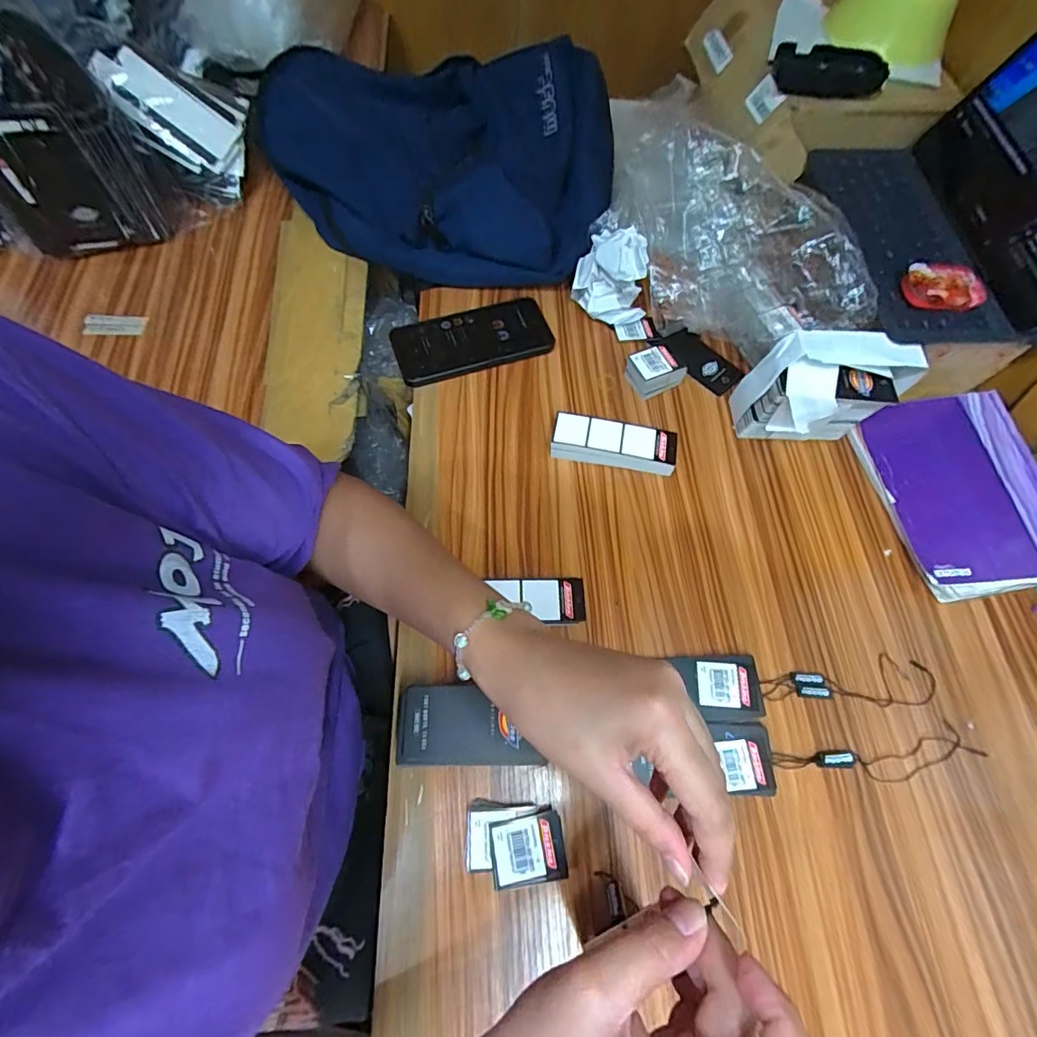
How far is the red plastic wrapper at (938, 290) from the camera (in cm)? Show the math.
Edge pixels: (899, 286), (986, 290)
Real size across the view ≈ 7.9 cm
Apparent size = √((986 - 899)² + (290 - 286)²) = 87 px
Focal length ≈ 480 px
Distance = focal length × real size / apparent size = 480 × 7.9 / 87 = 43.6 cm
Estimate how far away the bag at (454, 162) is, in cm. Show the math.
Edge pixels: (253, 140), (614, 140)
Real size across the view ≈ 43.2 cm
Apparent size = 614 - 253 = 361 px
Distance = focal length × real size / apparent size = 480 × 43.2 / 361 = 57.4 cm
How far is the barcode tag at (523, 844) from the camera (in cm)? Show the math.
Edge pixels: (490, 856), (565, 844)
Real size across the view ≈ 5.3 cm
Apparent size = √((565 - 490)² + (856 - 844)²) = 76 px
Distance = focal length × real size / apparent size = 480 × 5.3 / 76 = 33.5 cm
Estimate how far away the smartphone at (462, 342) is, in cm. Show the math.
Edge pixels: (395, 360), (546, 319)
Real size across the view ≈ 17.3 cm
Apparent size = √((546 - 395)² + (360 - 319)²) = 156 px
Distance = focal length × real size / apparent size = 480 × 17.3 / 156 = 53.2 cm
